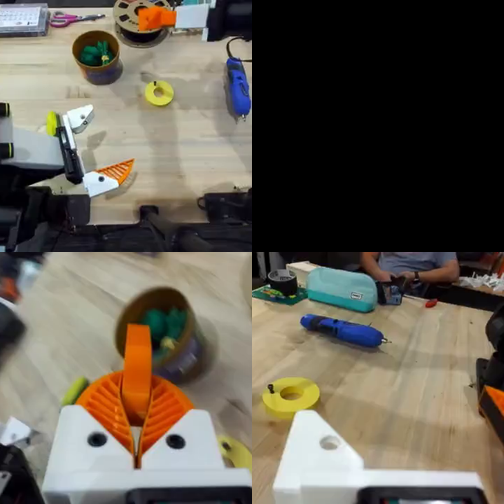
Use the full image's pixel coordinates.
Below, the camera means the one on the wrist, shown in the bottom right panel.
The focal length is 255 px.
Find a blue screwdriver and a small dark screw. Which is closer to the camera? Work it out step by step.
Blue screwdriver: pixel (343, 329), depth ≈ 58.0 cm
Small dark screw: pixel (270, 389), depth ≈ 40.1 cm
Compare the depths: 40.1 < 58.0
Closer to the camera: small dark screw
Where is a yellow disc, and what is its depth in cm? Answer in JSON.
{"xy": [291, 395], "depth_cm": 42.5}
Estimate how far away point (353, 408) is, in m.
0.418
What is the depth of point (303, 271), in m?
0.917
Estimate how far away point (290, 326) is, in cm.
64.7
